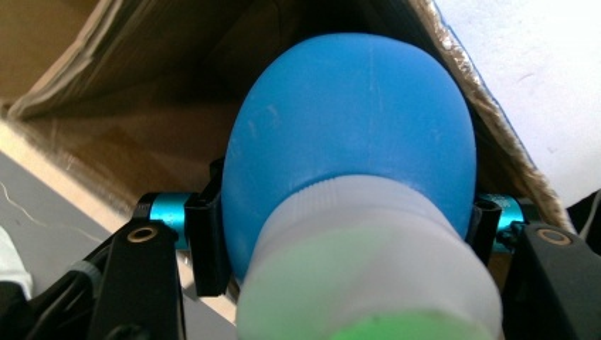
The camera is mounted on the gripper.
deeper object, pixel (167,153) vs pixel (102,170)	Pixel (167,153).
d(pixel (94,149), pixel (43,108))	0.017 m.
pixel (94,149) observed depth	0.095 m.
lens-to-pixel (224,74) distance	0.244 m.
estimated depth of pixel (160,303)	0.055 m.
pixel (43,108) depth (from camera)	0.087 m.
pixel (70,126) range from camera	0.093 m.
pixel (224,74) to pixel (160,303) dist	0.217 m.
